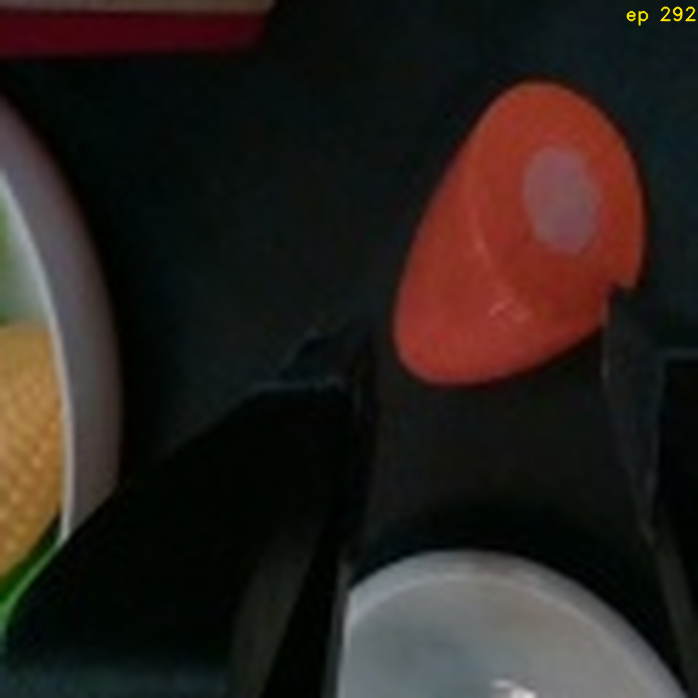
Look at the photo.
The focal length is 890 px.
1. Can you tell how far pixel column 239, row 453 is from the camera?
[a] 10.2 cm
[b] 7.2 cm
a
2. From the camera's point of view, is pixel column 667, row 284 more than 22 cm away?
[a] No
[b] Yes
a
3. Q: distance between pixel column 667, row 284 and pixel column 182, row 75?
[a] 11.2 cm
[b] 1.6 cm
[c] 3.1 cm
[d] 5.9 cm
a
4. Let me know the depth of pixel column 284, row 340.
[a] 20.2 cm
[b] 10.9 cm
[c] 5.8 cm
a
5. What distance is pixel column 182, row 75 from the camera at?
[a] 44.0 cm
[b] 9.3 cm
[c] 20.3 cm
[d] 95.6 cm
c
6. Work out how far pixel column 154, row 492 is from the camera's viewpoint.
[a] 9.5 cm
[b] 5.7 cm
a
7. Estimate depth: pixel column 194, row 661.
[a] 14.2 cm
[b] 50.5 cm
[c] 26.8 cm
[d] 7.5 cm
d
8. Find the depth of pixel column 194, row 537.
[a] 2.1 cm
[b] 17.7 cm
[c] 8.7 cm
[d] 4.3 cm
c
